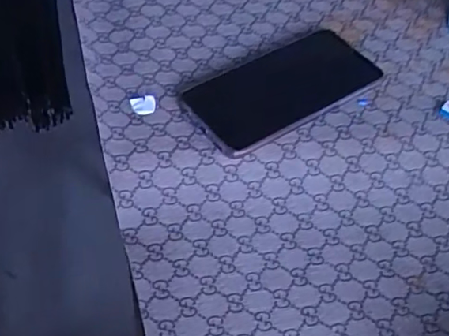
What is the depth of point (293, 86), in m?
0.43
